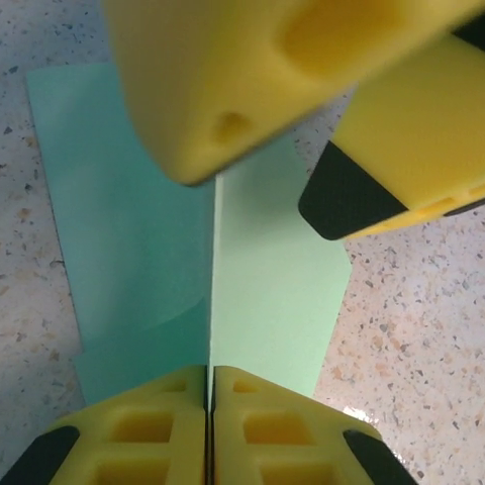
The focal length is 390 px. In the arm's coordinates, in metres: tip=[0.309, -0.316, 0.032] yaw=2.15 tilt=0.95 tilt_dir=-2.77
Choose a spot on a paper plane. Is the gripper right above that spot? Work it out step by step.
Paper plane: at (271, 274)
Where the gripper would land: (190, 393)
Gap right in the image ≈ 0.027 m
Gap up in the image ≈ 0.039 m
Image right, in the arm's axes = (cos(yaw), sin(yaw)) = (cos(2.15), sin(2.15)) = (-0.547, 0.837)
Image up, in the arm's axes = (-sin(yaw), cos(yaw)) = (-0.837, -0.547)
Move = gap right * image right + gap up * image up = 0.027 * (-0.547, 0.837) + 0.039 * (-0.837, -0.547) = (-0.047, 0.001) m
Goal = tip + move = (0.309, -0.316) + (-0.047, 0.001) = (0.262, -0.315) m
Distance to move = sqrt((-0.047)^2 + 0.001^2) = 0.047 m
Lined up (within 0.02 m)? 0.047 >= 0.02, so no
